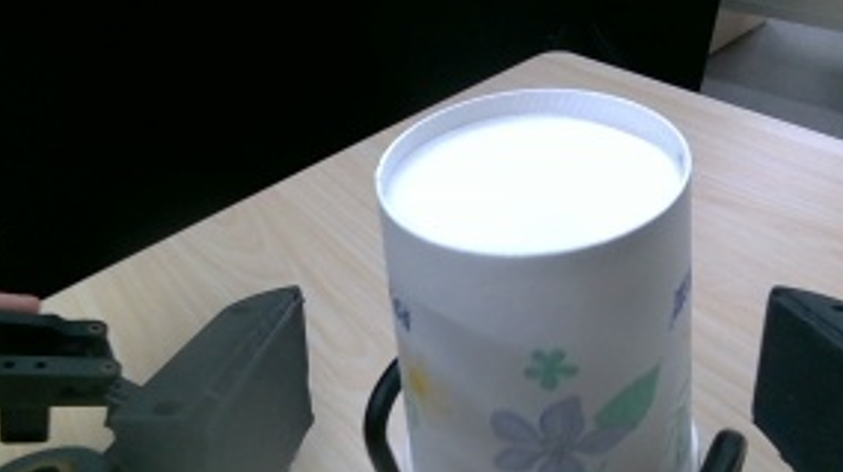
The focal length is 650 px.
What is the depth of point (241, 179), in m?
0.86
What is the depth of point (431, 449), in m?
0.14
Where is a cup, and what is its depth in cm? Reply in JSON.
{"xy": [535, 179], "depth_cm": 11.6}
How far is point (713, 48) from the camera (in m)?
2.02
